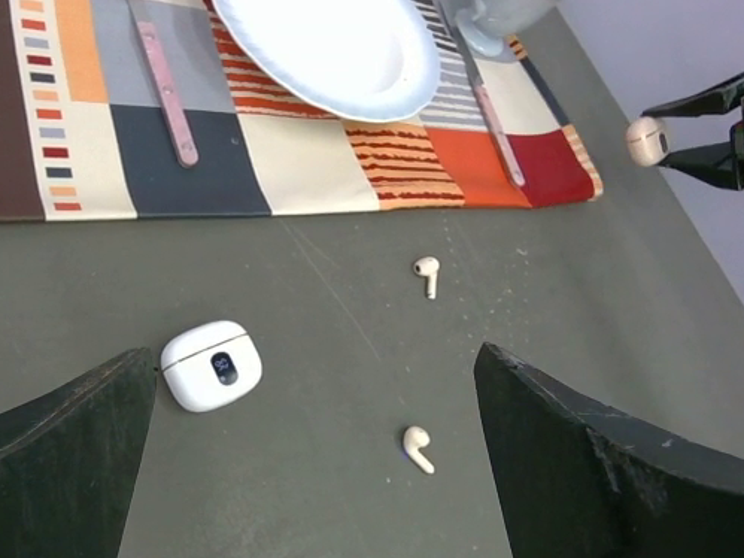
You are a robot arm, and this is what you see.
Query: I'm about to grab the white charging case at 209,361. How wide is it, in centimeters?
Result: Somewhere near 5.2 centimeters.
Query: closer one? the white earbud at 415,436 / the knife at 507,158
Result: The white earbud, by the look of it.
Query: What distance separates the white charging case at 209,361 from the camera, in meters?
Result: Depth: 0.314 meters.
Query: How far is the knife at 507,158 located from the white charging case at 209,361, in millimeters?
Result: About 374 millimeters, straight-line.
